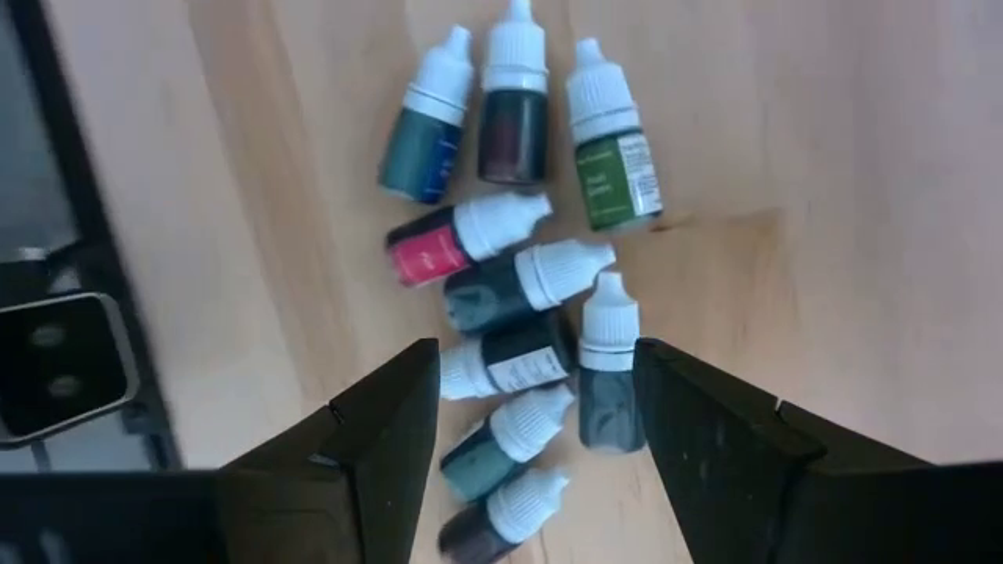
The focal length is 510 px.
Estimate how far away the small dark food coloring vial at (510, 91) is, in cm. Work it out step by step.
True size ≈ 1.6 cm
Endpoints: (483, 90), (546, 93)
Size in the image = √((546 - 483)² + (93 - 90)²) = 63 px
Distance = focal length · true size / size in the image = 510 · 1.6 / 63 = 13.0 cm
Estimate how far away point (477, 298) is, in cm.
14.2
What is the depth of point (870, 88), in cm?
12.0
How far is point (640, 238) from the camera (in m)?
0.141
